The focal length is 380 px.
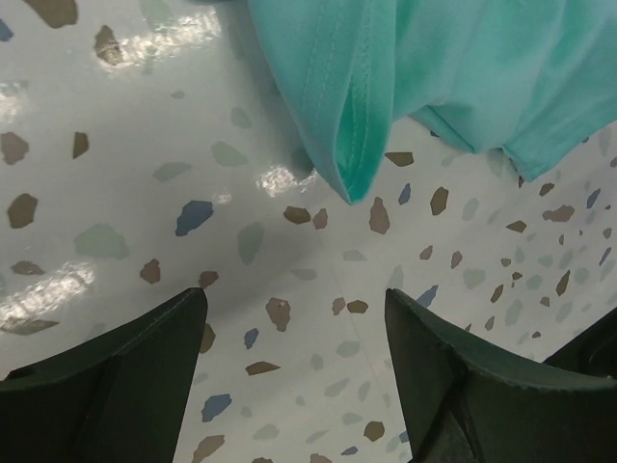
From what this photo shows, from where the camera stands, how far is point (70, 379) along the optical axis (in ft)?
0.214

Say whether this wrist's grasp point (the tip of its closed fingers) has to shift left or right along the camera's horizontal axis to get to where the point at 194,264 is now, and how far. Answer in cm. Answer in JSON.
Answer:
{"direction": "left", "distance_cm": 4.6}

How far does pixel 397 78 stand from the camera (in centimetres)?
15.1

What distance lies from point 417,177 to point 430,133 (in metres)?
0.024

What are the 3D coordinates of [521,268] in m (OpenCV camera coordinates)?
(0.142, 0.023, 0.256)

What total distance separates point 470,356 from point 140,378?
78 mm

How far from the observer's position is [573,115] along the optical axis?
203 millimetres

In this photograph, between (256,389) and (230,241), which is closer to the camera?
(230,241)

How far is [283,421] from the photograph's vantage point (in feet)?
0.706

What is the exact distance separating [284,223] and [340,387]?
11.1 cm

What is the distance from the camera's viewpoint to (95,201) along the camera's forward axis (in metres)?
0.146

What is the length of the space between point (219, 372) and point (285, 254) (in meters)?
0.070

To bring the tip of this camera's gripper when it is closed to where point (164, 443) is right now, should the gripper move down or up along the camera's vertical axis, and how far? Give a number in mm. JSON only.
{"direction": "down", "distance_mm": 35}

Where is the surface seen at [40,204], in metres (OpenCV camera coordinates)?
(-0.103, -0.011, 0.139)

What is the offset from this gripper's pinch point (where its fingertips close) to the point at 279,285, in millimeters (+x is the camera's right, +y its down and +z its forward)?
(-10, 1, 40)

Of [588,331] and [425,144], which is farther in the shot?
[588,331]

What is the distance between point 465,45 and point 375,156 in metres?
0.058

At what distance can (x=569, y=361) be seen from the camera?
0.311 metres

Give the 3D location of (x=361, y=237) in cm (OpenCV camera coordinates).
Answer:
(2.4, 0.2, 19.8)

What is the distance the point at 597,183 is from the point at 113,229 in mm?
303

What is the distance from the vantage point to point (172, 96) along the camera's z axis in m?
0.145

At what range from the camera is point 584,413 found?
46 millimetres

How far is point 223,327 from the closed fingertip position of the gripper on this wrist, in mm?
55

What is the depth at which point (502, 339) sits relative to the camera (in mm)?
271

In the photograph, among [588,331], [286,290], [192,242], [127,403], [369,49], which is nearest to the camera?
[127,403]

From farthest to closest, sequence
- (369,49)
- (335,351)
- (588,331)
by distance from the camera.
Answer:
(588,331), (335,351), (369,49)

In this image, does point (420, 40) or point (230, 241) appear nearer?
point (420, 40)
